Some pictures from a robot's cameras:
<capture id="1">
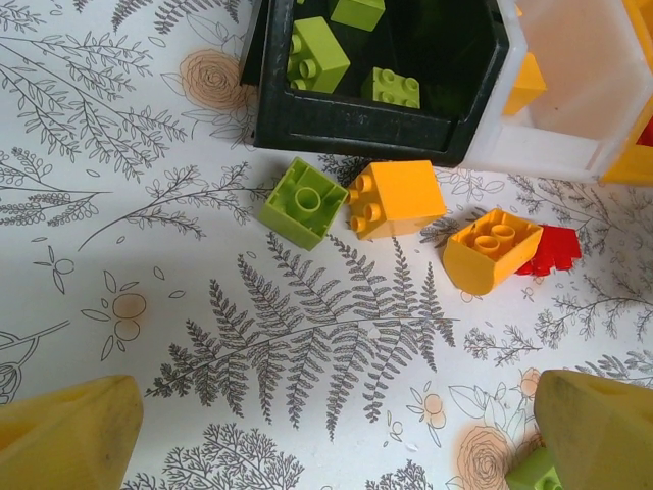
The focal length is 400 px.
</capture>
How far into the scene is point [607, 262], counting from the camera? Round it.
roughly 30 centimetres
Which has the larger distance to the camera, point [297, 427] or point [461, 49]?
point [461, 49]
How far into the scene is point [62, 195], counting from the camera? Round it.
roughly 17 centimetres
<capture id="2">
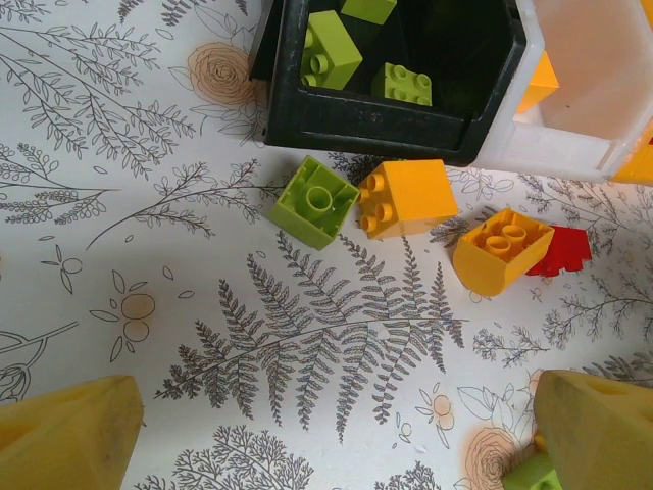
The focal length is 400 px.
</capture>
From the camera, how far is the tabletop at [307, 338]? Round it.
roughly 19 centimetres
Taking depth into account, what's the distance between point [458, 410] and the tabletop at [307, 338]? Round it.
roughly 9 centimetres
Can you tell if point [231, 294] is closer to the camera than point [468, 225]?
yes
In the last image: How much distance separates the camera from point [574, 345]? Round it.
roughly 26 centimetres
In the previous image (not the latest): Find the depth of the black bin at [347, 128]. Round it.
roughly 20 centimetres
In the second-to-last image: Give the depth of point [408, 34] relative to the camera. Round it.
roughly 26 centimetres
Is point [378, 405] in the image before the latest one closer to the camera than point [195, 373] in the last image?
no
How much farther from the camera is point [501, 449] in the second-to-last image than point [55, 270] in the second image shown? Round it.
6 centimetres
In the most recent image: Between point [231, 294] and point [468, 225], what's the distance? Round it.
roughly 15 centimetres
